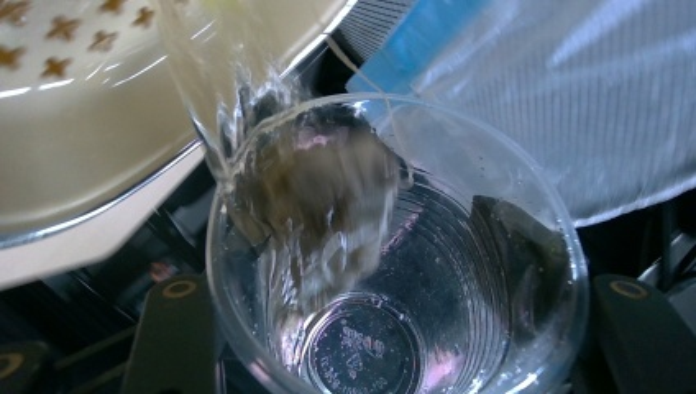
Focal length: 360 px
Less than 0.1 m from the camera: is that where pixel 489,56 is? Nope.
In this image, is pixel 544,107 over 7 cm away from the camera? Yep.
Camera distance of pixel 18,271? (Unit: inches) Approx. 9.1 in.
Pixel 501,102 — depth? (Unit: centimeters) Approx. 16.7 cm.
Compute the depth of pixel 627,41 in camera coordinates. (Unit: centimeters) Approx. 13.2 cm.
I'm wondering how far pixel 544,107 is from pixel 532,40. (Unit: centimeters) Approx. 3.2 cm.
